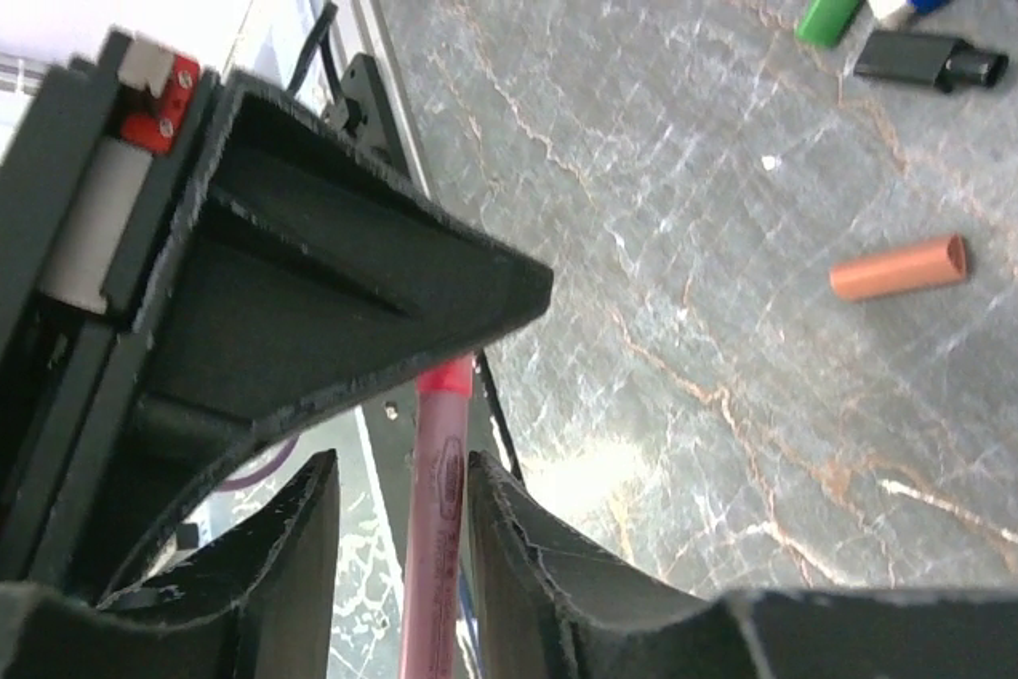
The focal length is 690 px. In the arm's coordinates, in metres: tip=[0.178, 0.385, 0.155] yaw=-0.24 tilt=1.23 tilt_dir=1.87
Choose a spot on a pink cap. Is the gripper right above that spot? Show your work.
Pink cap: pixel (450, 377)
Where the gripper would land: (762, 448)
Gap right in the image ≈ 0.012 m (measured in the arm's xy plane; from this camera angle, the point appears left of the landing spot)
Gap up in the image ≈ 0.018 m
Image right, in the arm's axes = (cos(yaw), sin(yaw)) = (cos(-0.24), sin(-0.24)) = (0.971, -0.238)
Image up, in the arm's axes = (-sin(yaw), cos(yaw)) = (0.238, 0.971)
Move = gap right × image right + gap up × image up = 0.012 × (0.971, -0.238) + 0.018 × (0.238, 0.971) = (0.016, 0.015) m
New position = tip + move = (0.178, 0.385) + (0.016, 0.015) = (0.194, 0.400) m
Distance to move = √(0.016² + 0.015²) = 0.022 m
Lined up (within 0.02 m)? 0.022 ≥ 0.02, so no
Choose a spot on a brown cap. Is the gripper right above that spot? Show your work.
Brown cap: pixel (925, 265)
Where the gripper would land: (762, 448)
Gap right in the image ≈ 0.053 m
Gap up in the image ≈ 0.051 m
Image right, in the arm's axes = (cos(yaw), sin(yaw)) = (cos(-0.24), sin(-0.24)) = (0.971, -0.238)
Image up, in the arm's axes = (-sin(yaw), cos(yaw)) = (0.238, 0.971)
Move = gap right × image right + gap up × image up = 0.053 × (0.971, -0.238) + 0.051 × (0.238, 0.971) = (0.064, 0.037) m
New position = tip + move = (0.178, 0.385) + (0.064, 0.037) = (0.242, 0.422) m
Distance to move = √(0.064² + 0.037²) = 0.074 m
Lined up (within 0.02 m)? 0.074 ≥ 0.02, so no
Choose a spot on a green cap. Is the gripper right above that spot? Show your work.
Green cap: pixel (826, 36)
Where the gripper would land: (762, 448)
Gap right in the image ≈ 0.029 m
Gap up in the image ≈ 0.127 m
Image right, in the arm's axes = (cos(yaw), sin(yaw)) = (cos(-0.24), sin(-0.24)) = (0.971, -0.238)
Image up, in the arm's axes = (-sin(yaw), cos(yaw)) = (0.238, 0.971)
Move = gap right × image right + gap up × image up = 0.029 × (0.971, -0.238) + 0.127 × (0.238, 0.971) = (0.058, 0.116) m
New position = tip + move = (0.178, 0.385) + (0.058, 0.116) = (0.236, 0.501) m
Distance to move = √(0.058² + 0.116²) = 0.130 m
Lined up (within 0.02 m)? 0.130 ≥ 0.02, so no
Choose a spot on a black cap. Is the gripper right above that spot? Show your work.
Black cap: pixel (906, 56)
Where the gripper would land: (762, 448)
Gap right in the image ≈ 0.052 m
Gap up in the image ≈ 0.108 m
Image right, in the arm's axes = (cos(yaw), sin(yaw)) = (cos(-0.24), sin(-0.24)) = (0.971, -0.238)
Image up, in the arm's axes = (-sin(yaw), cos(yaw)) = (0.238, 0.971)
Move = gap right × image right + gap up × image up = 0.052 × (0.971, -0.238) + 0.108 × (0.238, 0.971) = (0.076, 0.092) m
New position = tip + move = (0.178, 0.385) + (0.076, 0.092) = (0.254, 0.477) m
Distance to move = √(0.076² + 0.092²) = 0.119 m
Lined up (within 0.02 m)? 0.119 ≥ 0.02, so no
